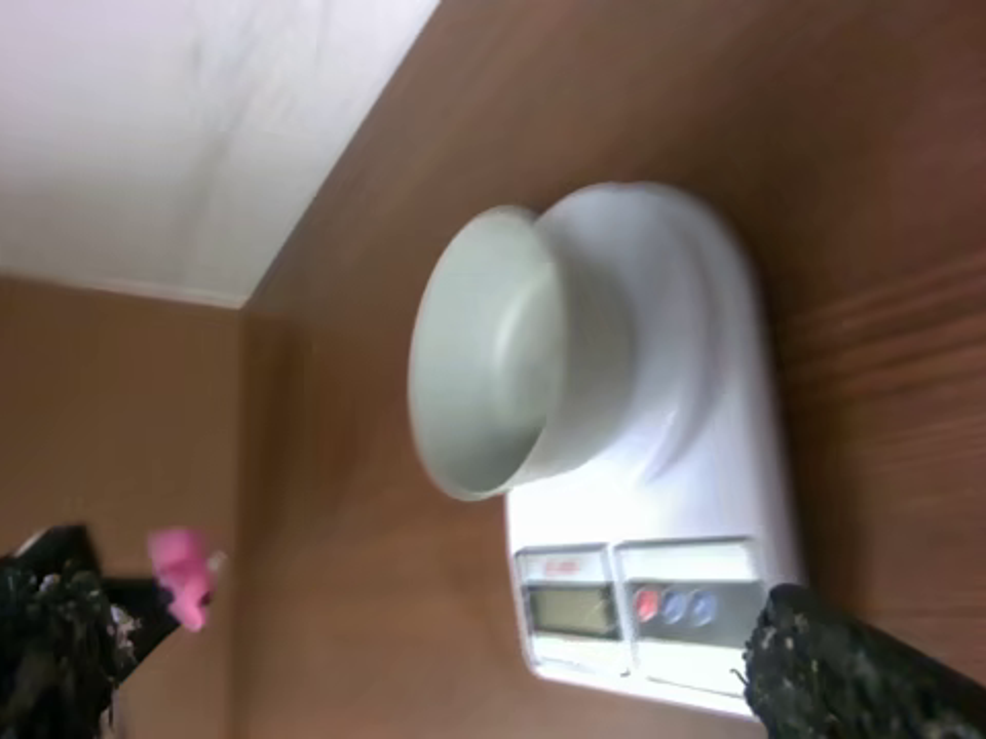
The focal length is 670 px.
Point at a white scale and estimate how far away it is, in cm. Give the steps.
Location: (650, 534)
Endpoints: (617, 185), (669, 700)
Span in pixels = sqrt((669 - 617)**2 + (700 - 185)**2) = 518 px
Real span ~ 21.1 cm
Depth = focal length * real span / span in pixels = 670 * 21.1 / 518 = 27.3 cm
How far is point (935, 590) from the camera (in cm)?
19.8
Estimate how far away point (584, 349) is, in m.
0.24
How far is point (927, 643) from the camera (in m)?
0.20
